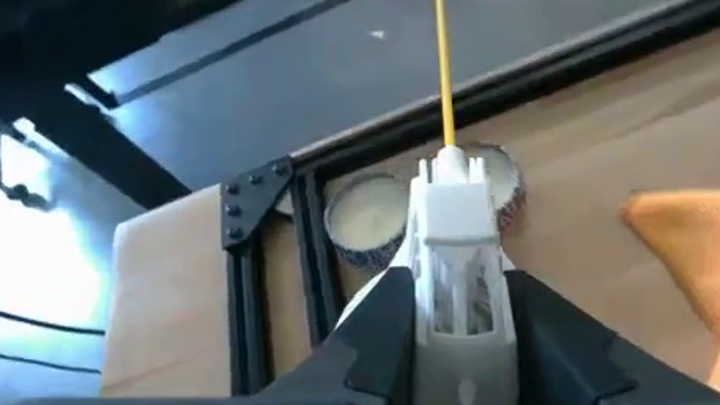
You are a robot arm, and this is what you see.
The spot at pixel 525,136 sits 352 millimeters from the camera.
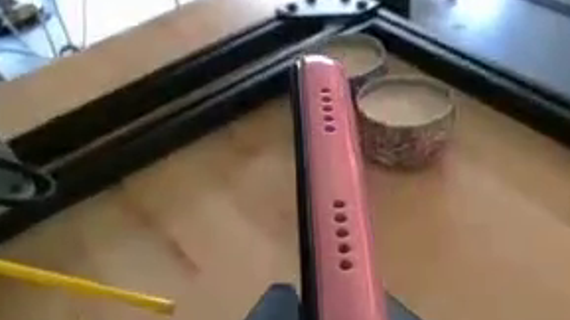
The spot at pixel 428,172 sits 402 millimeters from the camera.
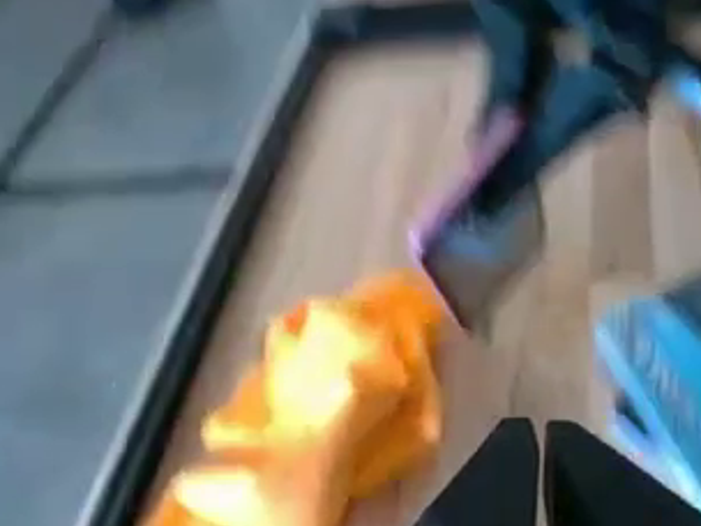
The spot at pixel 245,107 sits 2416 millimeters from the camera.
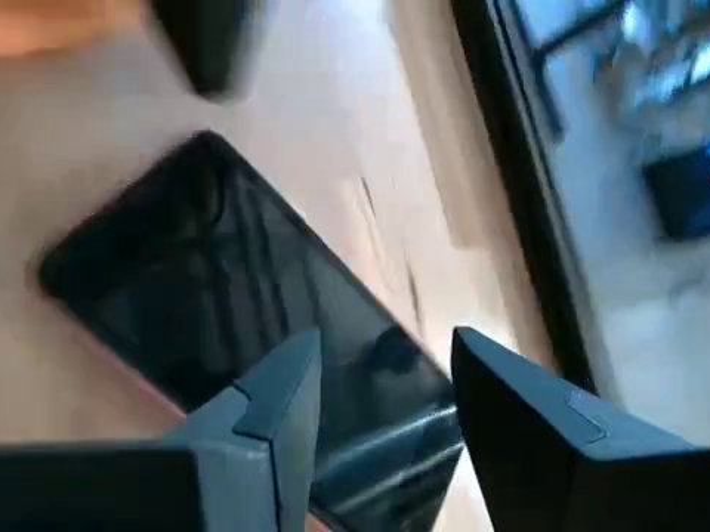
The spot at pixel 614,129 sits 2436 millimeters from the camera.
